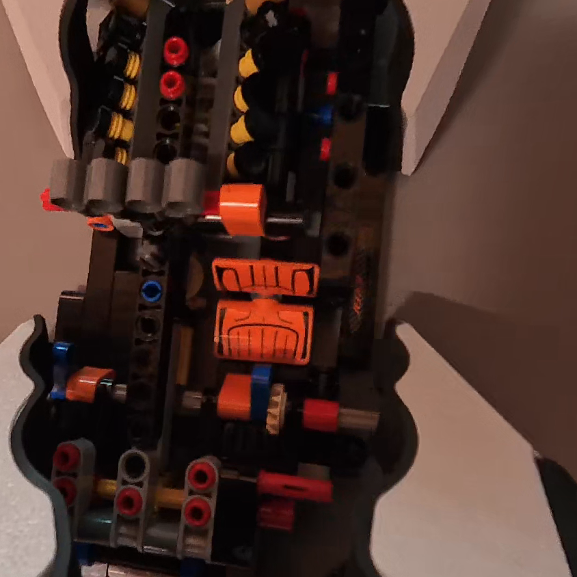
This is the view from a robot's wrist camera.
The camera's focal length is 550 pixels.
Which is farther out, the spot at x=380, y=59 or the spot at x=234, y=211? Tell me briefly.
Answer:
The spot at x=380, y=59.
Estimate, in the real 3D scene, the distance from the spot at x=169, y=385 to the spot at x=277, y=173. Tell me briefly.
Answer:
Around 0.056 meters.
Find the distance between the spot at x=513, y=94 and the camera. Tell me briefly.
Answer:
Depth: 0.171 meters.
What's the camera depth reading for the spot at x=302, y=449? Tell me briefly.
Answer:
It's roughly 0.131 meters from the lens.
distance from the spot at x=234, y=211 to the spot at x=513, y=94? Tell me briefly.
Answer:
Roughly 0.098 meters.
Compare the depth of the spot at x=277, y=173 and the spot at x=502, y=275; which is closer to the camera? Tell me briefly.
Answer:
The spot at x=277, y=173 sits closer.
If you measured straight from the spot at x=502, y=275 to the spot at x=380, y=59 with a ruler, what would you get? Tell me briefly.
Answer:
0.069 meters
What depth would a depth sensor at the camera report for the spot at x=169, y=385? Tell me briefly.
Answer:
Estimated at 0.130 meters.
